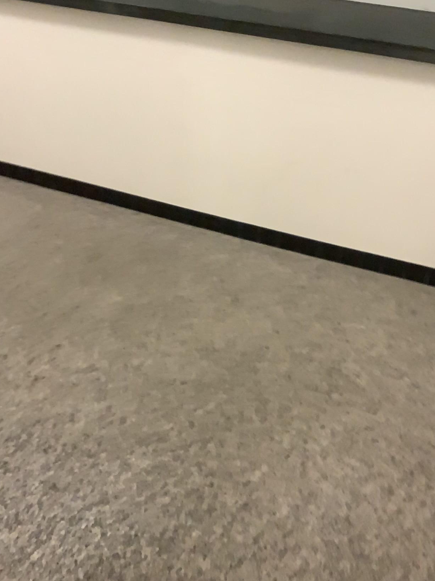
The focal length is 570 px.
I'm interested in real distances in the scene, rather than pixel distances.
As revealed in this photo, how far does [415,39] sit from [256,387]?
4.71ft

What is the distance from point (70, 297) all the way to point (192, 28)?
3.99 feet

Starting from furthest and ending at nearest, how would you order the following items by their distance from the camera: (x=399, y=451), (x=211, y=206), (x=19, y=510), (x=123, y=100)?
(x=211, y=206), (x=123, y=100), (x=399, y=451), (x=19, y=510)

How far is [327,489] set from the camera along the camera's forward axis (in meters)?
1.82

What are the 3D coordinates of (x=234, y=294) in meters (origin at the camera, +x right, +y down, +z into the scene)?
(0.08, 0.02, 2.53)

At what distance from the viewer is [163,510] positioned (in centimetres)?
177

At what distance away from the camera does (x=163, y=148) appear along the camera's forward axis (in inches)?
103

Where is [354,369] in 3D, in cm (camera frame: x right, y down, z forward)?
(53, 31, 220)

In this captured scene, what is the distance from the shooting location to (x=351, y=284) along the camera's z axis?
2.57 metres

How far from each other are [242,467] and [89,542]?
0.53 metres

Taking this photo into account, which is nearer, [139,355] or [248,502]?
[248,502]

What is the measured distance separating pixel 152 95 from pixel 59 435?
146 cm

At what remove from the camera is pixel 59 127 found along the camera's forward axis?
2.79m

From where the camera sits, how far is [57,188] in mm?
3143

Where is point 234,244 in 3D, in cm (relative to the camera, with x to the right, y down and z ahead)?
(9, -23, 279)

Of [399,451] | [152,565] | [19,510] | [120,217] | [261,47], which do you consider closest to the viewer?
[152,565]

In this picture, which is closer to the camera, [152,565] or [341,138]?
[152,565]

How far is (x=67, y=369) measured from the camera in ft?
7.21

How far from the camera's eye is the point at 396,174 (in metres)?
2.25

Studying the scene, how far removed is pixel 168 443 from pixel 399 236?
1305mm

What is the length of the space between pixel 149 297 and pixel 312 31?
126 centimetres

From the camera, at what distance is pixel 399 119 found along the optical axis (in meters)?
2.12

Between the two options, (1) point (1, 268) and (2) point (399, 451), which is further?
(1) point (1, 268)
